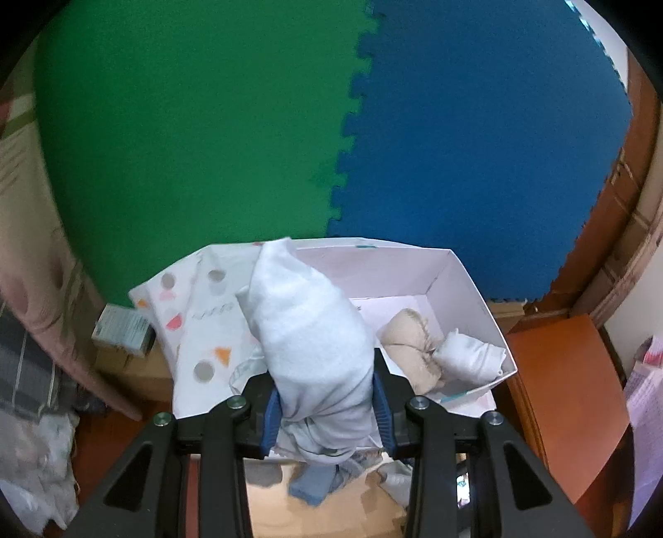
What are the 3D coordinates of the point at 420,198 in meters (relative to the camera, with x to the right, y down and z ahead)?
(0.200, -0.184, 0.502)

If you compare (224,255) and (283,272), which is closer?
(283,272)

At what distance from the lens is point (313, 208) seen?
50.5 cm

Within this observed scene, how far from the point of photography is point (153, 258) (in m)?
0.508

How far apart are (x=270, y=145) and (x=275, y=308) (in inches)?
15.72

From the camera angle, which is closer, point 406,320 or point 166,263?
point 406,320

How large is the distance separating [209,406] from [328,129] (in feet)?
1.543

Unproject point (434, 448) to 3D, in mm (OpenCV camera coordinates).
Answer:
(29, 45, 55)

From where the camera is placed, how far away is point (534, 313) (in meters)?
1.051

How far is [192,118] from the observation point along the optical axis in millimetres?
326

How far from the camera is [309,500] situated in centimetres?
28.8

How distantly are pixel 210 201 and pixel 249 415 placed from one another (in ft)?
1.558

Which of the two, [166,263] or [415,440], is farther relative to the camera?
[166,263]

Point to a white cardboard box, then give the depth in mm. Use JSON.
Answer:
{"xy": [472, 291], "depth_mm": 349}

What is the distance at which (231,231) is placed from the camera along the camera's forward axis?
19.94 inches

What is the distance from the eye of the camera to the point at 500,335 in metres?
0.287

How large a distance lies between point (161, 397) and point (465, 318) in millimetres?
834

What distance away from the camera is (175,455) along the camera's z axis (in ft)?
0.178
